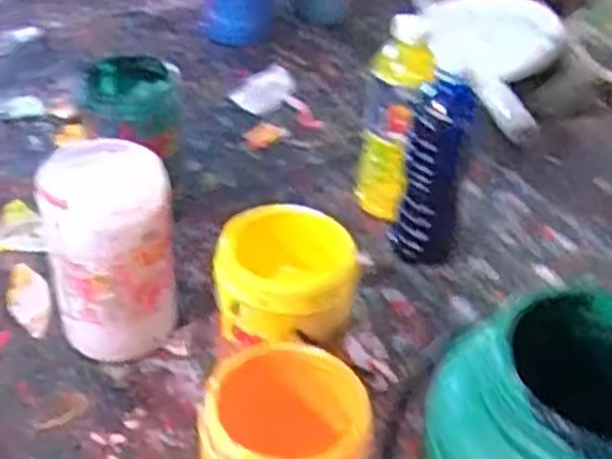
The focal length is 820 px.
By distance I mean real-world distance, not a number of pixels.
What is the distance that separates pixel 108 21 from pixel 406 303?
26.26 inches

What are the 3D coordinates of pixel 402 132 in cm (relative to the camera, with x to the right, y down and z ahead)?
(9.1, -9.2, 77.7)

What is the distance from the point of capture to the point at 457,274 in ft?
2.59

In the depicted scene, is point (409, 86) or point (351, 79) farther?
point (351, 79)

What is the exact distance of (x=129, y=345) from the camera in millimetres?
674

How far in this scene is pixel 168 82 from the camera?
77.9 centimetres

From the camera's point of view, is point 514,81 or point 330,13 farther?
point 330,13

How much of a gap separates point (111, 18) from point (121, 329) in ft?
2.17

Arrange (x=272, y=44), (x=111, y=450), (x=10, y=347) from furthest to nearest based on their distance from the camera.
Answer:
(x=272, y=44) > (x=10, y=347) > (x=111, y=450)

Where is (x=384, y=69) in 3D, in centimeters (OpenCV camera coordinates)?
(7.4, -14.9, 76.9)

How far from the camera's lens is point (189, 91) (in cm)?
100.4

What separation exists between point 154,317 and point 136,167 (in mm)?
128

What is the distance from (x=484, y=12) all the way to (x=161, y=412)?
67.6cm

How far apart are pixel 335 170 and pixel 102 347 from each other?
35.0 centimetres

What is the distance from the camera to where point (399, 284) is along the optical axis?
0.77m

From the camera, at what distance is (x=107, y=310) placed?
0.63 m

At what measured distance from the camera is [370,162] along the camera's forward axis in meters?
0.81

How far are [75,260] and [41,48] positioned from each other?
0.56 meters

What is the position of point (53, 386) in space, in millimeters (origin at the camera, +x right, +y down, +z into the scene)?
(-204, 127, 662)

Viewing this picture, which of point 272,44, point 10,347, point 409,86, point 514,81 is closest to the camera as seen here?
point 10,347

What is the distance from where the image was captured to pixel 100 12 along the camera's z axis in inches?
46.35

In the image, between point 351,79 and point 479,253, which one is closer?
point 479,253

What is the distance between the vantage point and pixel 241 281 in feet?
1.76
